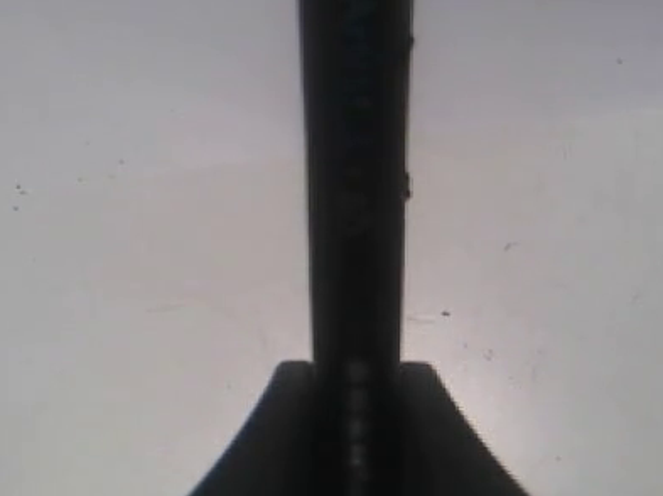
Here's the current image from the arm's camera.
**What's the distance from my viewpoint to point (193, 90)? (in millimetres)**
About 154 millimetres from the camera.

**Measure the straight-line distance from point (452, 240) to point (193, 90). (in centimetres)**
That's roughly 5.7 centimetres.

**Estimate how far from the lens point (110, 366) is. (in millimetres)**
The depth is 221 millimetres.

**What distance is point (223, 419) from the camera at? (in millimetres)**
Roughly 224 millimetres from the viewpoint.

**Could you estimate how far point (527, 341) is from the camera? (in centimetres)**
17.5 centimetres from the camera.

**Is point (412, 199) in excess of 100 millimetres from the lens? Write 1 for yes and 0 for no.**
1

